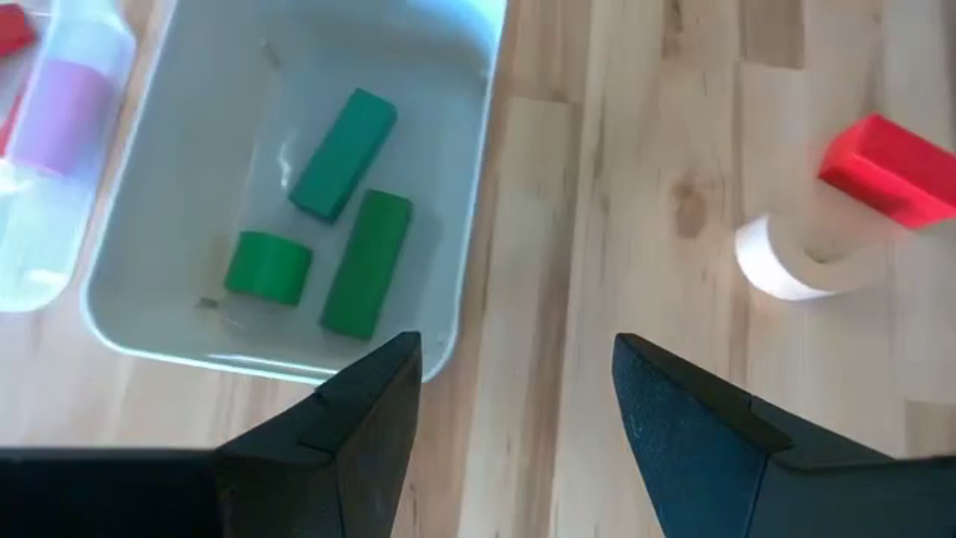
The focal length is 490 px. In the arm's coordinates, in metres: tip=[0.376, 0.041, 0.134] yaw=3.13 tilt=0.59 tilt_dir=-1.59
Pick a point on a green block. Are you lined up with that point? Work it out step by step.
Green block: pixel (347, 151)
Spot straight below the gripper: (500, 376)
Error right in the picture ≈ -0.082 m
Error up in the picture ≈ 0.118 m
Picture right, in the arm's axes = (cos(yaw), sin(yaw)) = (cos(3.13), sin(3.13)) = (-1.000, 0.012)
Picture up, in the arm's axes = (-sin(yaw), cos(yaw)) = (-0.012, -1.000)
Move = error right · picture right + error up · picture up = -0.082 · (-1.000, 0.012) + 0.118 · (-0.012, -1.000) = (0.081, -0.119) m
Target = tip + move = (0.376, 0.041) + (0.081, -0.119) = (0.457, -0.078) m
Distance to move = √(0.081² + (-0.119)²) = 0.144 m
Lined up (within 0.02 m)? 0.144 ≥ 0.02, so no
